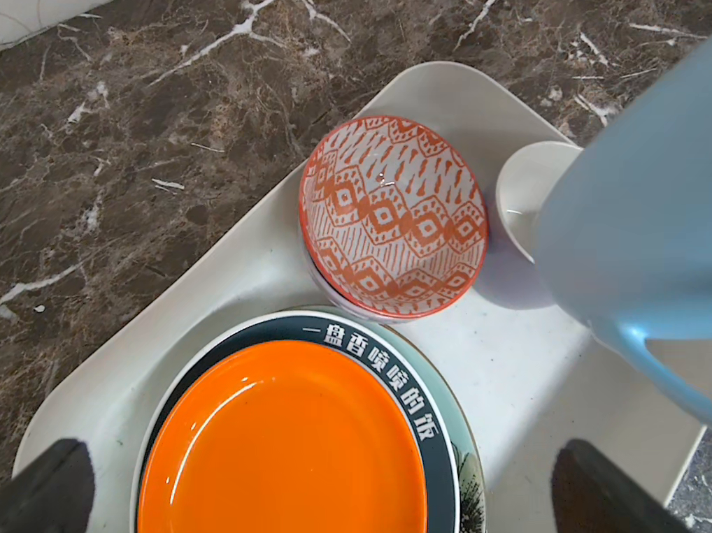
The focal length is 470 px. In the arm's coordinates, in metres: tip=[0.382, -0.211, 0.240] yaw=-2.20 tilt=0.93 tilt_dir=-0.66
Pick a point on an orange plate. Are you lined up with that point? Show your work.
Orange plate: at (281, 483)
Where the gripper would land if lowered vertically: (303, 459)
Gap right in the image ≈ -0.012 m
Gap up in the image ≈ -0.010 m
Image right, in the arm's axes = (cos(yaw), sin(yaw)) = (cos(-2.20), sin(-2.20)) = (-0.589, -0.808)
Image up, in the arm's axes = (-sin(yaw), cos(yaw)) = (0.808, -0.589)
Move = gap right × image right + gap up × image up = -0.012 × (-0.589, -0.808) + (-0.010) × (0.808, -0.589) = (-0.001, 0.016) m
Goal = tip + move = (0.382, -0.211) + (-0.001, 0.016) = (0.381, -0.195) m
Length of the move = √((-0.001)² + 0.016²) = 0.016 m
Lined up (within 0.02 m)? 0.016 < 0.02, so yes
